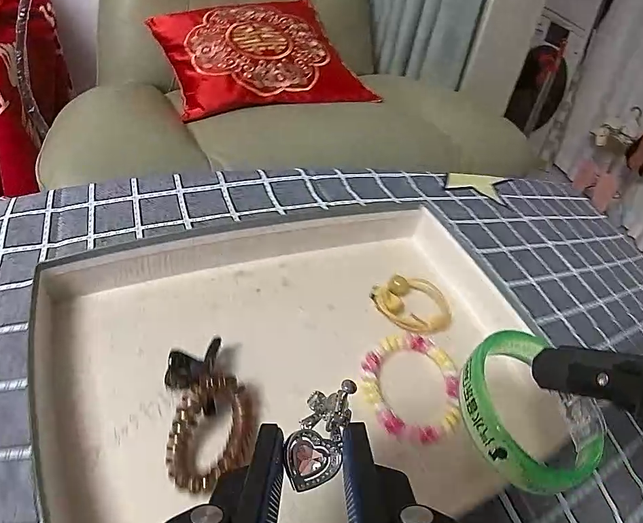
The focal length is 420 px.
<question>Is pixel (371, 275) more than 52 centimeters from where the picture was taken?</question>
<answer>No.</answer>
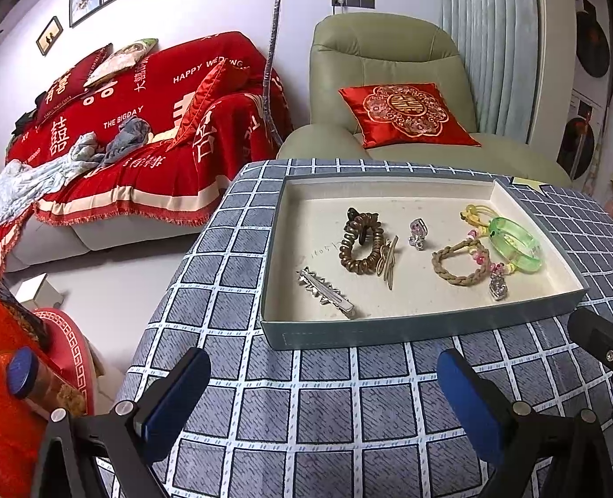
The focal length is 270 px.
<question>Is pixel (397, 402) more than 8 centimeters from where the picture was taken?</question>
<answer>Yes.</answer>
